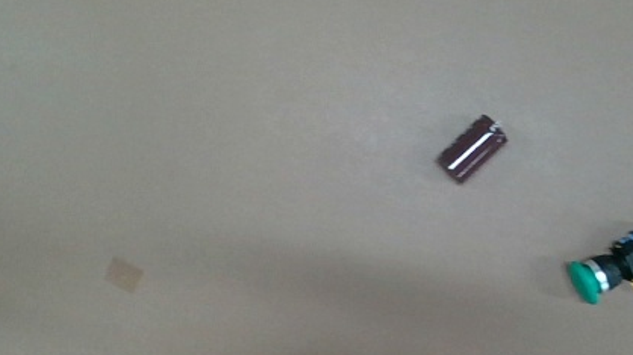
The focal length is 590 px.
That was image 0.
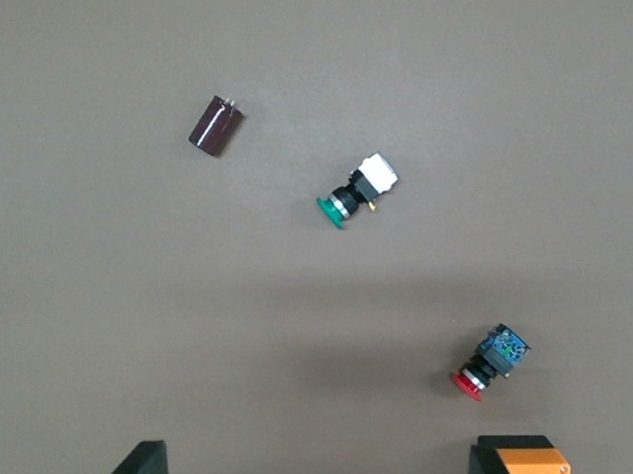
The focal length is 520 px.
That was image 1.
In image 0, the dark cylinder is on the right.
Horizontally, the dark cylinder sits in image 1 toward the left.
